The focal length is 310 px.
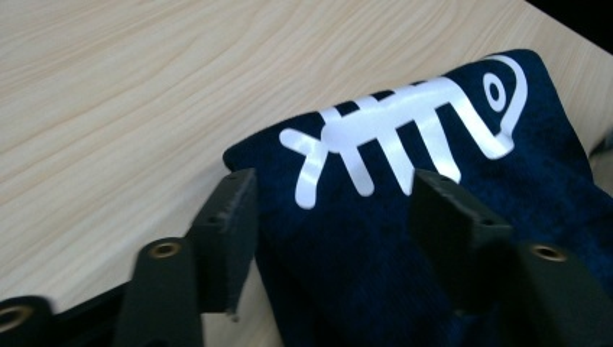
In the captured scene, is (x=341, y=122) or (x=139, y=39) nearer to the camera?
(x=341, y=122)

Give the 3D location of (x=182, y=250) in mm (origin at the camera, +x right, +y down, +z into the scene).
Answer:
(-26, 17, 66)

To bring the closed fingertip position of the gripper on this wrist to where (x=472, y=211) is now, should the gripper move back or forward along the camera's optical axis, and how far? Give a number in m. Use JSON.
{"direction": "back", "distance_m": 0.039}

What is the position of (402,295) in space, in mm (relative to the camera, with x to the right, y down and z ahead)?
(37, 46, 118)

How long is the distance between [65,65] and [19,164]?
6.5 cm

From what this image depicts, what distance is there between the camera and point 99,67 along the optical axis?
0.185m

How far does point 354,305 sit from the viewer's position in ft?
0.423

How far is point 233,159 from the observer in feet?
0.420

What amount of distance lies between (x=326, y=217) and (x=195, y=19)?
17.3 cm

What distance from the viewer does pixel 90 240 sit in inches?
5.62

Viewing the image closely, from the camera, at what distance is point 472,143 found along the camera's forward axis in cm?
15.7

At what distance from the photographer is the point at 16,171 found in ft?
0.492

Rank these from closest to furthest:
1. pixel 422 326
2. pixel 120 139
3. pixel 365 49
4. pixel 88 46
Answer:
pixel 422 326 < pixel 120 139 < pixel 88 46 < pixel 365 49

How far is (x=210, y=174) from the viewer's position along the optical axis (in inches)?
6.67

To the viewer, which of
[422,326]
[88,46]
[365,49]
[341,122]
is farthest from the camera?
[365,49]

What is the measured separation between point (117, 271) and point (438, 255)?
134 mm

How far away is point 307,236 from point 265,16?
0.180 m

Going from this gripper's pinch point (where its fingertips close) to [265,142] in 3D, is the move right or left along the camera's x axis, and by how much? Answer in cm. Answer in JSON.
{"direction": "left", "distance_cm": 2.7}

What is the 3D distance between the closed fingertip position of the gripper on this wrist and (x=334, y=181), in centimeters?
3.1

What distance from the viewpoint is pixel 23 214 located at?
0.142 metres

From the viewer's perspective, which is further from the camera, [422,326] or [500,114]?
[500,114]

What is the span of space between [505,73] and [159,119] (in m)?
0.195

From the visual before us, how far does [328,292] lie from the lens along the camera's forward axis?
129 millimetres

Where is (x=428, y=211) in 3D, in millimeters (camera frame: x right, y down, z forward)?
(35, 11, 89)

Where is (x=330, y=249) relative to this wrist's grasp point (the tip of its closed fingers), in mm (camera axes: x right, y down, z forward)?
(0, 26, 22)

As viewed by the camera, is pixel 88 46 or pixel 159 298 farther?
pixel 88 46

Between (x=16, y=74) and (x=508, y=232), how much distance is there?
0.240m
